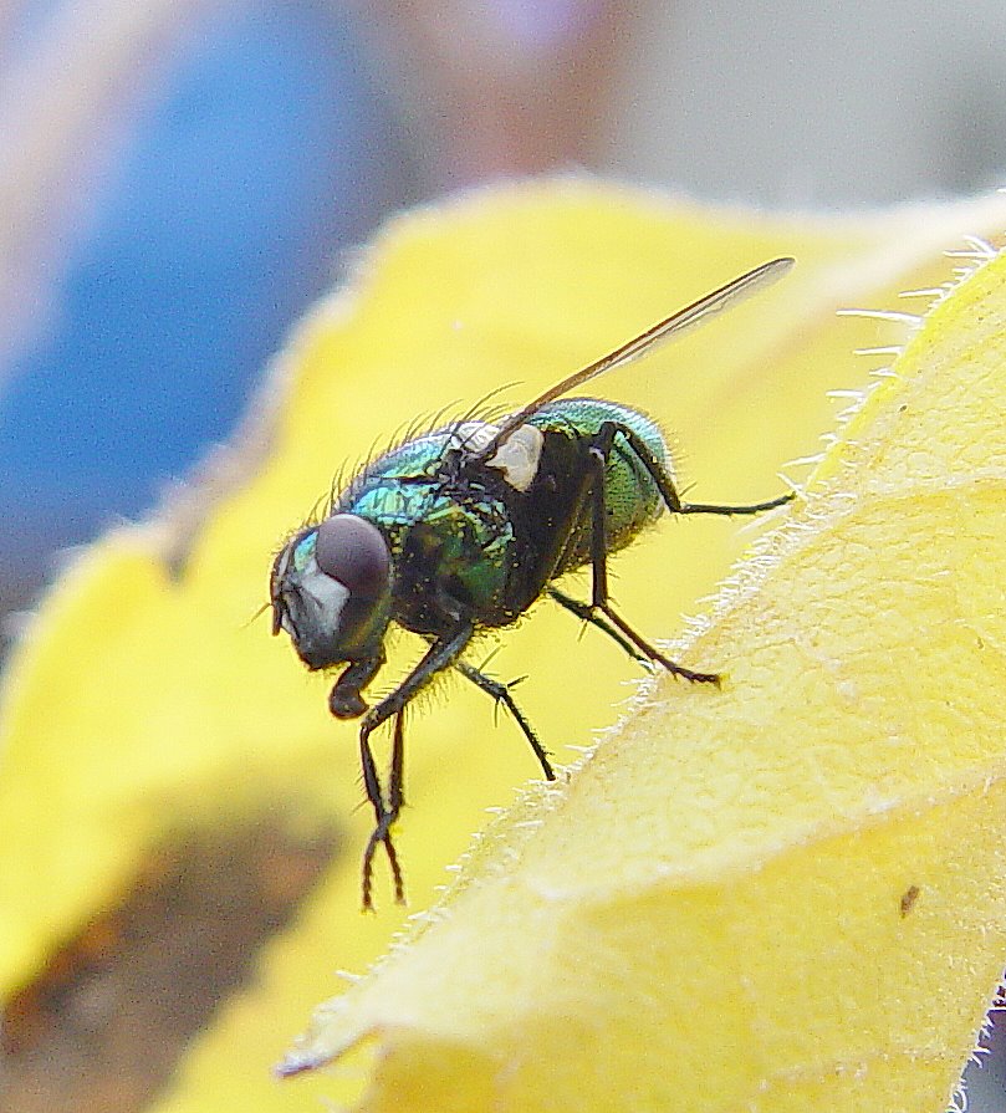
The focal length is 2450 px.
camera-to-fly at (484, 546) distance:
0.043 metres
viewer distance to point (597, 803):
0.033 metres
sensor-to-point (448, 634) distance:
0.042 metres
point (650, 873) camera distance:
0.032 metres
point (789, 301) distance from viewpoint:
0.049 metres
